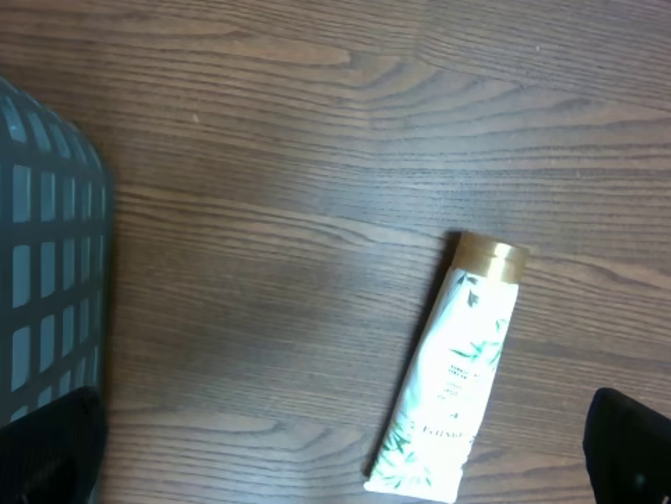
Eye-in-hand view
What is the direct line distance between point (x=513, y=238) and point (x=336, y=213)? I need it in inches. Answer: 5.4 inches.
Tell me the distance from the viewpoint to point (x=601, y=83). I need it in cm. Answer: 34.2 centimetres.
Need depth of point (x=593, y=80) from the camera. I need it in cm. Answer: 34.1 centimetres.
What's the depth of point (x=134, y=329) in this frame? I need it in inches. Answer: 13.4 inches.
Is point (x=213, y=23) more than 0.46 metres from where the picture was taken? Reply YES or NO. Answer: NO.
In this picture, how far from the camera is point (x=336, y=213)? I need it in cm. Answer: 34.0 centimetres.
